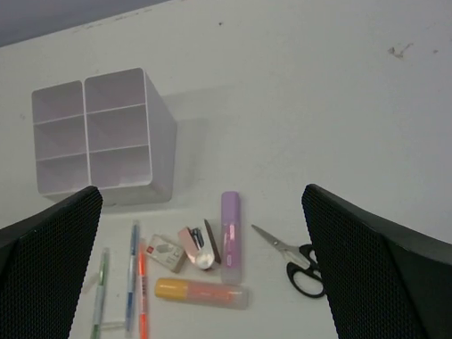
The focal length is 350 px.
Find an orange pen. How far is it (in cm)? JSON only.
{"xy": [142, 292], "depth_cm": 45.4}
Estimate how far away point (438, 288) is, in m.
0.064
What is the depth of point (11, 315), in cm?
8.2
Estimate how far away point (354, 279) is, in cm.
10.0
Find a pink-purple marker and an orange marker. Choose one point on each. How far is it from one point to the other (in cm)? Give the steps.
Pink-purple marker: at (230, 229), depth ~ 44.9 cm
Orange marker: at (201, 292), depth ~ 42.3 cm
Offset across the image ~ 7.9 cm
Depth offset = 44.9 - 42.3 = 2.6 cm
Distance = sqrt(offset across the image**2 + depth offset**2) = sqrt(7.9**2 + 2.6**2) = 8.3 cm
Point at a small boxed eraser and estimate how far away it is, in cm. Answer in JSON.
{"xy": [166, 252], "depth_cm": 46.1}
